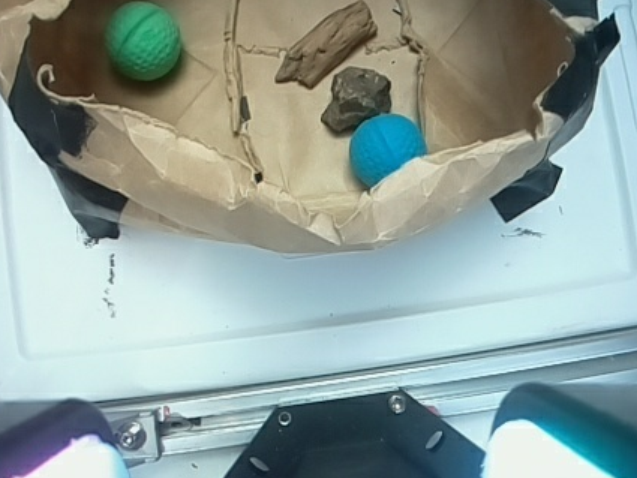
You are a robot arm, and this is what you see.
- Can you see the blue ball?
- Yes.
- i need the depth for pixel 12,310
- Approx. 27 cm.
